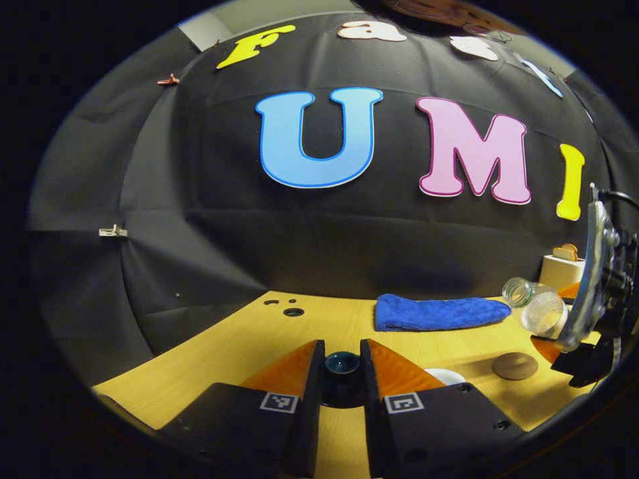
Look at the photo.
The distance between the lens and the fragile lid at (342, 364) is 0.118 m.
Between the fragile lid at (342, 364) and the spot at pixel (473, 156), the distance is 0.557 m.
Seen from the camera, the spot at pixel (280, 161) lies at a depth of 0.491 m.
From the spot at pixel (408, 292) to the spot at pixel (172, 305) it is 0.778 m.
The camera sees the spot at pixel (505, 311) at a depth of 0.337 m.
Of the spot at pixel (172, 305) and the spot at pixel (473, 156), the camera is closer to the spot at pixel (473, 156).
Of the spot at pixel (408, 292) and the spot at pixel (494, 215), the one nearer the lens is the spot at pixel (494, 215).
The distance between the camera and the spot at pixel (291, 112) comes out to 0.451 m.
